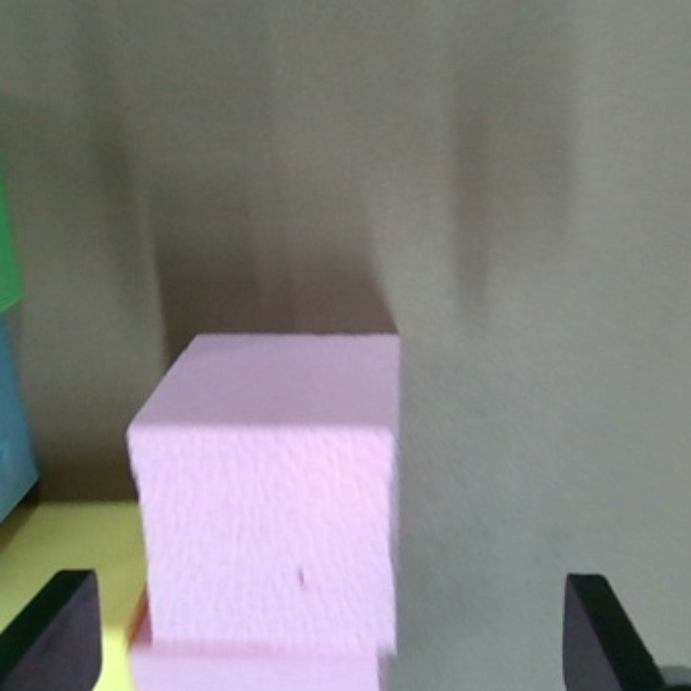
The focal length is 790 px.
Question: is the pink block @ (270, 465) more right than the gripper fingers
Answer: nope

Question: How much more must the gripper move forward for its fingers to be level with the pink block @ (270, 465)? Tell me briefly.
Answer: 0.3 in in the pointing direction.

